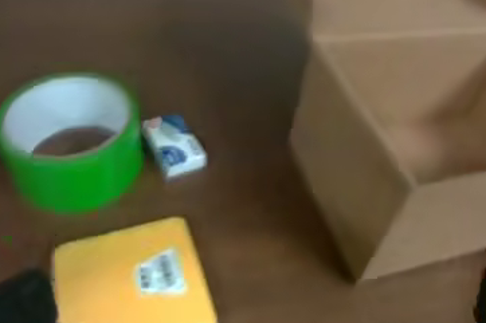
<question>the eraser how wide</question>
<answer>3.4 cm</answer>
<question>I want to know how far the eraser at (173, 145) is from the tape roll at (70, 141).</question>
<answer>8.3 cm</answer>
